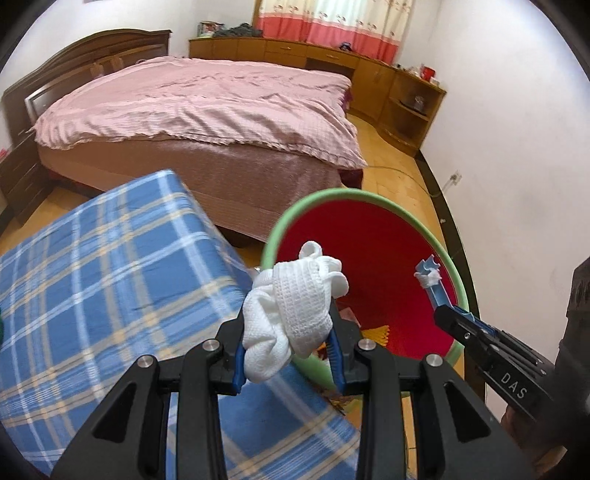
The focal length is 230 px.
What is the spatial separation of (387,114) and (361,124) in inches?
13.12

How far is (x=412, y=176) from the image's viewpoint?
165.4 cm

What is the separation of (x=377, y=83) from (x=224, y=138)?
7.573 feet

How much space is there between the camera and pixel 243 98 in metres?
0.745

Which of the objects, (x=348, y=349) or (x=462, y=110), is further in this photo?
(x=462, y=110)

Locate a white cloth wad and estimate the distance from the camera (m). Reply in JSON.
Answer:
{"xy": [295, 307], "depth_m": 0.091}

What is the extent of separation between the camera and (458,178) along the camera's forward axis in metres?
1.167

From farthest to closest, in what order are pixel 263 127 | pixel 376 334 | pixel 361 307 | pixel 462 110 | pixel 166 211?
pixel 462 110, pixel 263 127, pixel 361 307, pixel 376 334, pixel 166 211

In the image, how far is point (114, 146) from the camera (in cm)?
59.7

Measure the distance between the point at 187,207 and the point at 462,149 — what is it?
1.678m

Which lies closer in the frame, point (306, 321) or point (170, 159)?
point (306, 321)

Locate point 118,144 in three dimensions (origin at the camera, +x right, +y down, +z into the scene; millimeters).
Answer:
(-637, -365, 590)

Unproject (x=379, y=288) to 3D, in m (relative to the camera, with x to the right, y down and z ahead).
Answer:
(0.151, 0.076, 0.368)

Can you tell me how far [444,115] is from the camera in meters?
1.386

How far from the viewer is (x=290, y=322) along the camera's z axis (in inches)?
3.52

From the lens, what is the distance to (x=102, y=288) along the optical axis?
172 mm

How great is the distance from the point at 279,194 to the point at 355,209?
0.384m

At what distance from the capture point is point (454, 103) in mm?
1222
